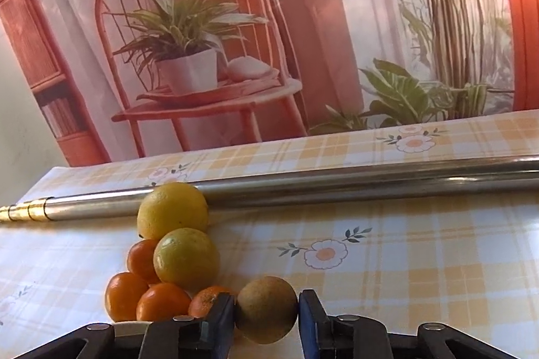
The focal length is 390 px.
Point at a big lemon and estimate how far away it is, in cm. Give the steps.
Pixel: (174, 205)
Edges: (138, 216), (206, 202)
Size in the image = sqrt((206 - 138)**2 + (216 - 202)**2) = 69 px
Real size ~ 5.7 cm
Distance from the camera = focal length * real size / size in the image = 390 * 5.7 / 69 = 32.2 cm
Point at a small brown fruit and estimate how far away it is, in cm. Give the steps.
Pixel: (265, 305)
Edges: (266, 276), (266, 343)
Size in the image = 343 - 276 = 67 px
Real size ~ 2.3 cm
Distance from the camera = focal length * real size / size in the image = 390 * 2.3 / 67 = 13.4 cm
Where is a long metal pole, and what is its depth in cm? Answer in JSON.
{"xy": [484, 175], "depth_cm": 26.2}
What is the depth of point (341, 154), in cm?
38.5
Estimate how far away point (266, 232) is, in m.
0.32
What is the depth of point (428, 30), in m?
0.56
